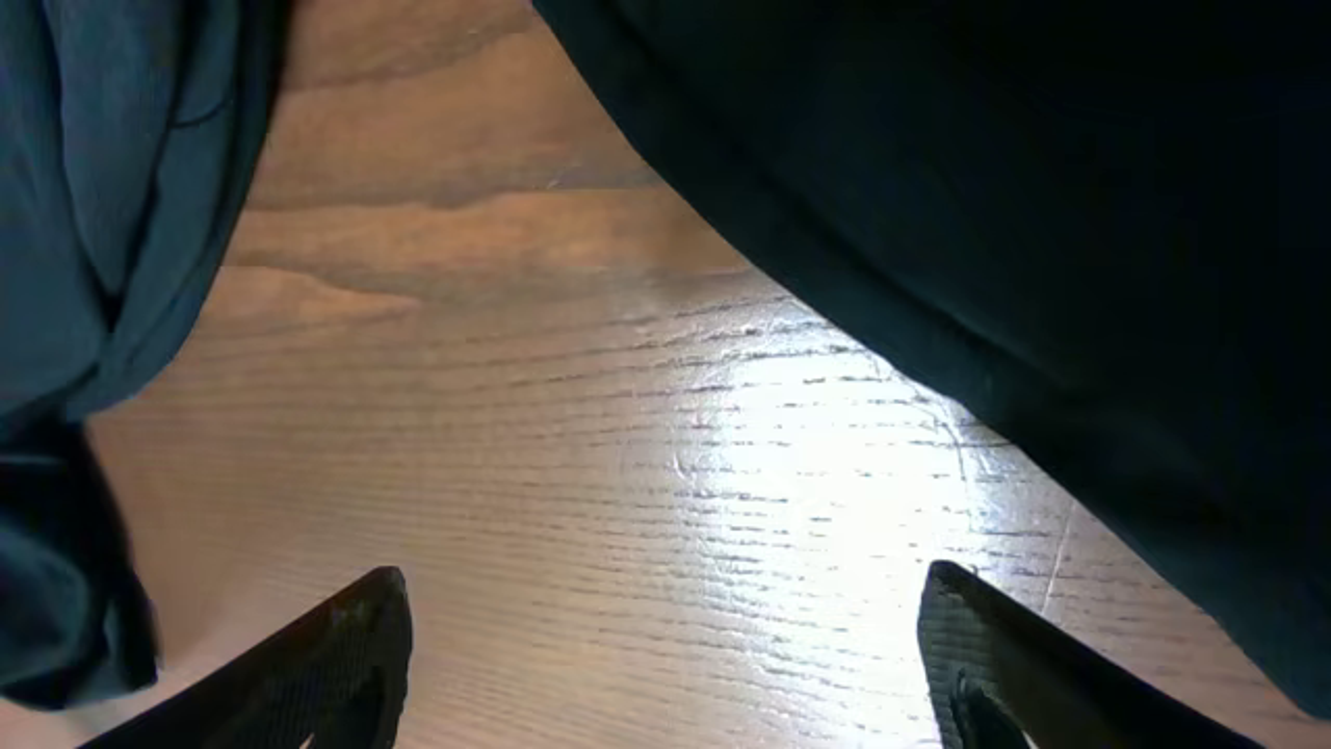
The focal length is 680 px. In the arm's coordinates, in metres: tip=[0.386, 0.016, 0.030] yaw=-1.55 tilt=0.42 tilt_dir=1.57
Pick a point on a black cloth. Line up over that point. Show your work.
Black cloth: at (1013, 173)
Spot straight below the gripper: (751, 467)
Gap right in the picture ~ 0.035 m
Gap up in the picture ~ 0.057 m
Picture right, in the arm's axes = (cos(yaw), sin(yaw)) = (cos(-1.55), sin(-1.55)) = (0.021, -1.000)
Picture up, in the arm's axes = (-sin(yaw), cos(yaw)) = (1.000, 0.021)
Move = gap right * picture right + gap up * picture up = 0.035 * (0.021, -1.000) + 0.057 * (1.000, 0.021) = (0.058, -0.034) m
Target = tip + move = (0.386, 0.016) + (0.058, -0.034) = (0.444, -0.018) m
Distance to move = sqrt(0.058**2 + (-0.034)**2) = 0.067 m
Already lined up (within 0.02 m)? 0.067 >= 0.02, so no
